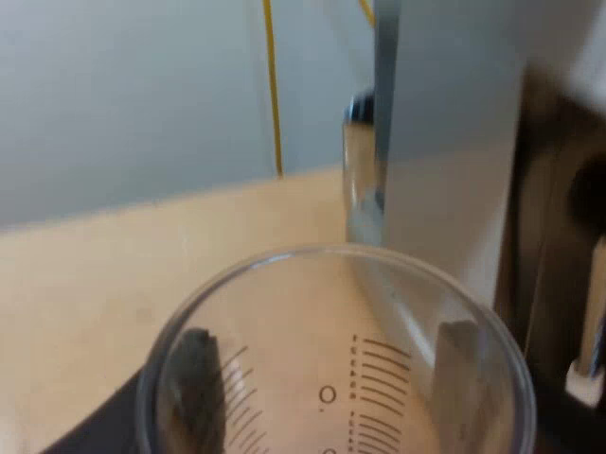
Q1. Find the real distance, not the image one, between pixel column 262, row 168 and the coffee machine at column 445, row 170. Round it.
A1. 83 cm

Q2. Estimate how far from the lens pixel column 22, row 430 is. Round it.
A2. 33 cm

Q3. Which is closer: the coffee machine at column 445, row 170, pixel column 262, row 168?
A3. The coffee machine at column 445, row 170

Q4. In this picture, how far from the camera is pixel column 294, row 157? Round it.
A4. 106 cm

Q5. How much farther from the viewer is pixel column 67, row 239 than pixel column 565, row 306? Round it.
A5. 26 cm

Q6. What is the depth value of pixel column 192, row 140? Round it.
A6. 98 cm

